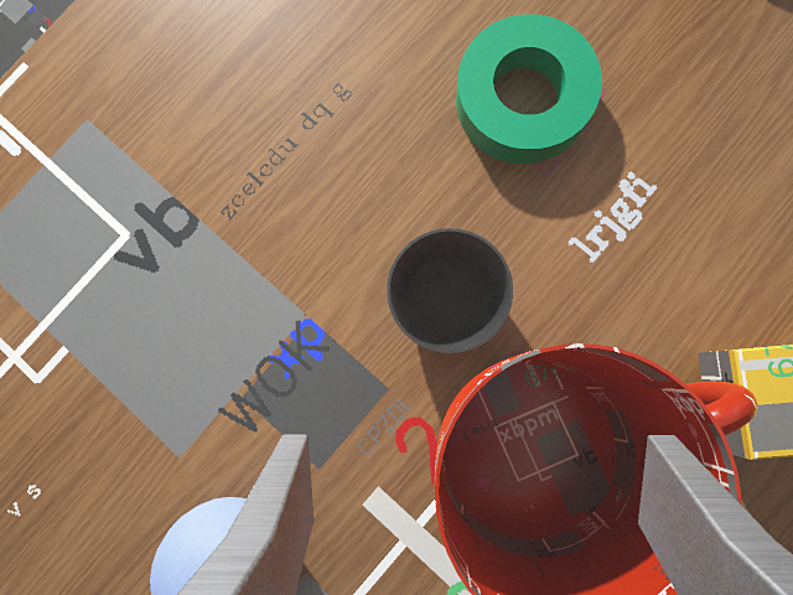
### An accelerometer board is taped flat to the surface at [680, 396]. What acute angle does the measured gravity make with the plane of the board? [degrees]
0

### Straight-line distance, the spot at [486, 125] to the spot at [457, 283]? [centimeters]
7.1

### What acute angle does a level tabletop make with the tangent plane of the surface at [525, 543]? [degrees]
84

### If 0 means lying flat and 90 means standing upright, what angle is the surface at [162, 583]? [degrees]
36

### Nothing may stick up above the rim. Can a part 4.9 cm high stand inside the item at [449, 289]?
Nope

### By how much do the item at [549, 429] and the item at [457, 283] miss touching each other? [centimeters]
0.9

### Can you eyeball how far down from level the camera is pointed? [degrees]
82

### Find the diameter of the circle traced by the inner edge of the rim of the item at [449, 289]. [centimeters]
4.8

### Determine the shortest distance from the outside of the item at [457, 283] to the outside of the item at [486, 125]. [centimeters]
4.7

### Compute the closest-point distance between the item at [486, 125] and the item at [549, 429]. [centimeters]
9.1

